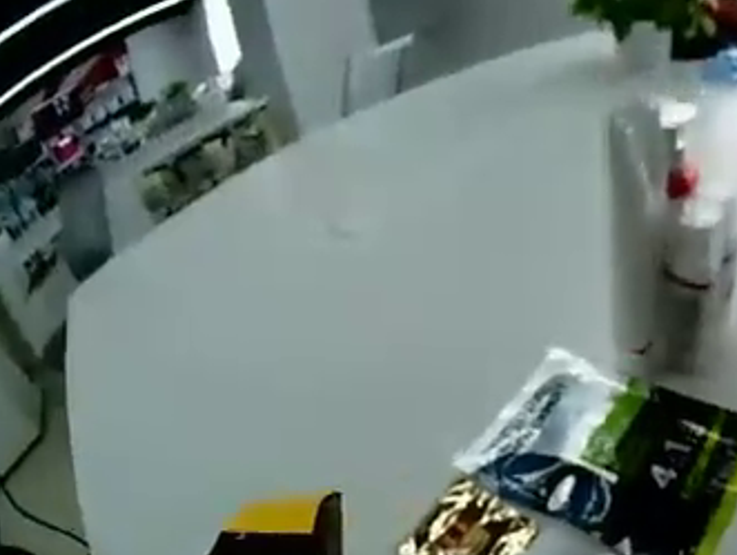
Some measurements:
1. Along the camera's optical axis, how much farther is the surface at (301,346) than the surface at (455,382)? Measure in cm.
about 10.5 cm
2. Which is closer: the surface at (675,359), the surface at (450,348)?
the surface at (675,359)
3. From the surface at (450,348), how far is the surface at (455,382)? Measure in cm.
about 3.6 cm
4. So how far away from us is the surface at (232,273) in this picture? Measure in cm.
about 62.5 cm
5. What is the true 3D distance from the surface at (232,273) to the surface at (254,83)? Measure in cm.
about 253.2 cm
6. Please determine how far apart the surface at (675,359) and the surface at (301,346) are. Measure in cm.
about 31.7 cm
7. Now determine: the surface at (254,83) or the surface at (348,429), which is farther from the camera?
the surface at (254,83)
